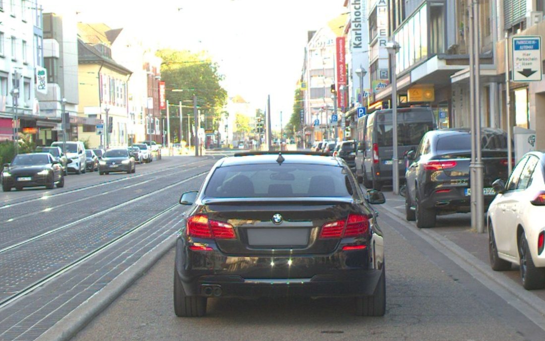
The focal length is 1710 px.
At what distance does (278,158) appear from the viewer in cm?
1557

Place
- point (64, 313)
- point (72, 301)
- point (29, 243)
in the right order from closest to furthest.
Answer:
point (64, 313) → point (72, 301) → point (29, 243)

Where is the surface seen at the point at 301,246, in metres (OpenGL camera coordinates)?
(0.24, -0.62, -13.99)

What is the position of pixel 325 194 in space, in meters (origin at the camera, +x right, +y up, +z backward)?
(0.44, -0.20, -14.15)

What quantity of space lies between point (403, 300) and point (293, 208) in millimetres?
3129

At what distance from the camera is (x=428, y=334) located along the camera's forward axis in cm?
1400

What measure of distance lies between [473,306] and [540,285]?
1551 millimetres

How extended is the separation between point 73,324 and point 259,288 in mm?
1537

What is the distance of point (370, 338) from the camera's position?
45.3 ft

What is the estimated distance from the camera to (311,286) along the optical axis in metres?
13.9

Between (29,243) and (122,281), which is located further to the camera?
(29,243)

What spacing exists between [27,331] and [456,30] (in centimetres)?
5615

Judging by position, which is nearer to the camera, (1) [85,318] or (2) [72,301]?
(1) [85,318]

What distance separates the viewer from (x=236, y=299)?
14.5 meters

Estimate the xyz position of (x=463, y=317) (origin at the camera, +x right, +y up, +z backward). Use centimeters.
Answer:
(171, -131, -1520)

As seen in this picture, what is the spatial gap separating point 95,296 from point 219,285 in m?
2.88

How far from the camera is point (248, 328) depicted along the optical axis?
47.1ft

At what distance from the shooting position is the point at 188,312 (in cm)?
1475

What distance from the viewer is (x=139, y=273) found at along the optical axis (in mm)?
19146

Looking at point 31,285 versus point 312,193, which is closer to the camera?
point 312,193

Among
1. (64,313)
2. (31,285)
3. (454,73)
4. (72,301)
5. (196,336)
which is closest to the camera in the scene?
(196,336)

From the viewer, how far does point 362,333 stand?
46.0 feet

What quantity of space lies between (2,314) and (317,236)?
317cm
